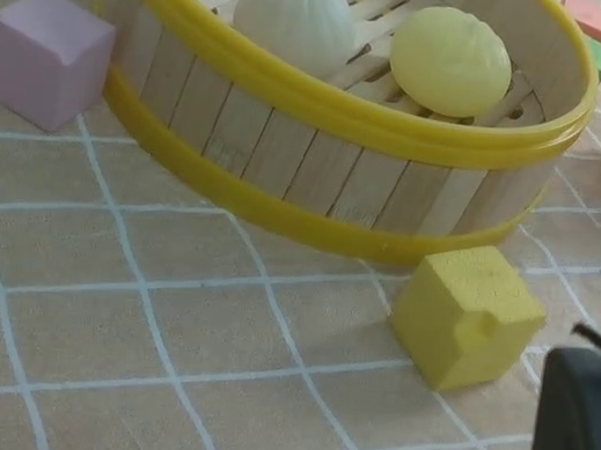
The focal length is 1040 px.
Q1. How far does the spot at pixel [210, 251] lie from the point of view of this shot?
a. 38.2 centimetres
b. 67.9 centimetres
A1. a.

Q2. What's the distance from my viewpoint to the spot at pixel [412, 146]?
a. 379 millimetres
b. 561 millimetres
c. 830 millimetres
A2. a.

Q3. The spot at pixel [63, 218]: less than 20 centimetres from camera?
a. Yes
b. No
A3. b.

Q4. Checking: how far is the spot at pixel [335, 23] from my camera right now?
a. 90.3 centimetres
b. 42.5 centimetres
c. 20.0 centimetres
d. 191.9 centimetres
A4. b.

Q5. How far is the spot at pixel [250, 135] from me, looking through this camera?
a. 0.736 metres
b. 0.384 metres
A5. b.

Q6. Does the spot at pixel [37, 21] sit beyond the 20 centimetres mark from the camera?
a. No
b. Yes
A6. b.

